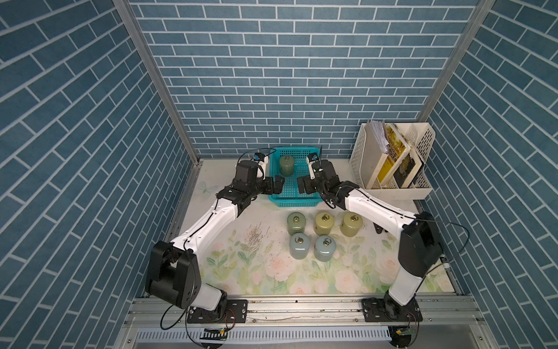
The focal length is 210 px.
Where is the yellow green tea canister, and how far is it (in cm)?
(296, 221), 87.9 cm
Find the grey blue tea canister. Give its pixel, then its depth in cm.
(300, 242), 82.2 cm
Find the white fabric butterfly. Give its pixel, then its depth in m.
(202, 185), 1.121 m
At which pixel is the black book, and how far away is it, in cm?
(406, 171), 100.3 cm
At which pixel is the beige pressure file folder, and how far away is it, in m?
(374, 157), 0.844 m
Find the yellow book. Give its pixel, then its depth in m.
(398, 147), 0.945 m
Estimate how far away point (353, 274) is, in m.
0.843
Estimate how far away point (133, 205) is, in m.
0.771
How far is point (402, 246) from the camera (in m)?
0.488
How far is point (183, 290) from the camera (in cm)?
43.5
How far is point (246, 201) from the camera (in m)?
0.628
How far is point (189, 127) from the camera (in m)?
1.109
